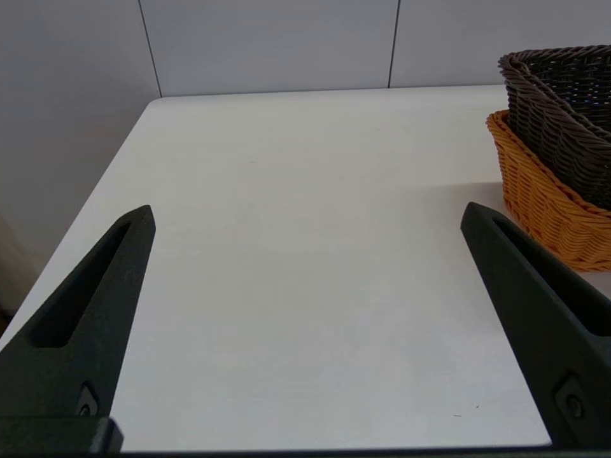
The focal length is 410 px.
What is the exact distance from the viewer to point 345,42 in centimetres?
67.5

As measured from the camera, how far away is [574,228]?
319 mm

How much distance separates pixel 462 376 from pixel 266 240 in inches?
8.47

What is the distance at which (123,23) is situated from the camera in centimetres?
62.3

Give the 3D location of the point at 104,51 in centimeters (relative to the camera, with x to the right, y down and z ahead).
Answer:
(-32.7, -28.7, 64.8)

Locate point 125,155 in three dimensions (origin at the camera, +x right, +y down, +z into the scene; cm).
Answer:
(-24.7, -10.0, 54.7)

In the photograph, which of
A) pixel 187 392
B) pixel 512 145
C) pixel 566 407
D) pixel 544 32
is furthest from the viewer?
pixel 544 32

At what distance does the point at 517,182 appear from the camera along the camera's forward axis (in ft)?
1.266

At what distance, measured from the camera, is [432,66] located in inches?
28.21

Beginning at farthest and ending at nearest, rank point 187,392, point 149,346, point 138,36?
point 138,36 > point 149,346 > point 187,392

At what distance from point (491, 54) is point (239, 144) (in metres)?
0.465

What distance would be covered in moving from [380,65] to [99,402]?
2.357 ft

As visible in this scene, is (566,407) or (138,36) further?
(138,36)

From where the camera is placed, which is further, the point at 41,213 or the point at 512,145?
the point at 41,213

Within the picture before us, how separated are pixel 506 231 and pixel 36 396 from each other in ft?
0.359

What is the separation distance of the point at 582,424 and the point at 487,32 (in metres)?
0.751

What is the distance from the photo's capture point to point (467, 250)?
16.23 inches

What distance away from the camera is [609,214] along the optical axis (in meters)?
0.307

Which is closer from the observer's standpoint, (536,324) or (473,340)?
(536,324)

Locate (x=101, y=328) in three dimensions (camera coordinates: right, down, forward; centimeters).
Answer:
(-4.1, 2.0, 8.0)

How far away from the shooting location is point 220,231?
0.429 metres

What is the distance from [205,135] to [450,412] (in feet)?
1.549

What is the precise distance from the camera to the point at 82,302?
0.085m
